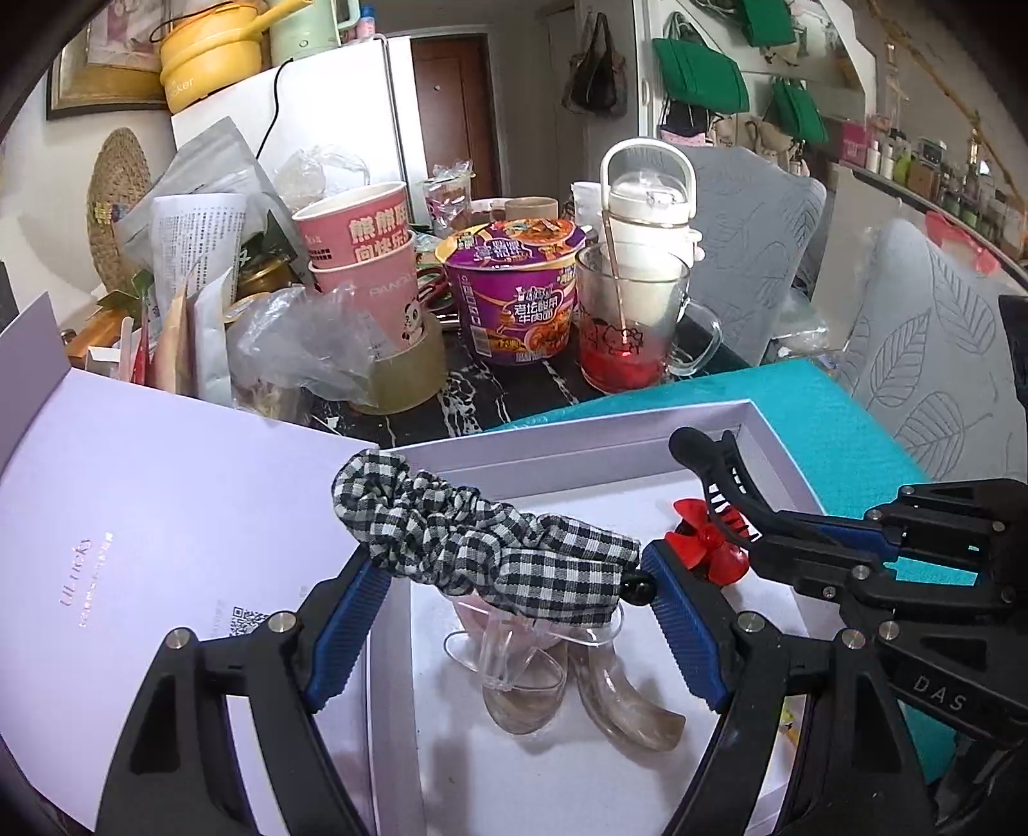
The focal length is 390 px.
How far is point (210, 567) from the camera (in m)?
0.114
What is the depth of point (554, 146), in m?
2.252
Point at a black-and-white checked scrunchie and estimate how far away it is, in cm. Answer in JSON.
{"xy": [551, 567], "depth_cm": 9.6}
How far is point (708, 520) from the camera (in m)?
0.183
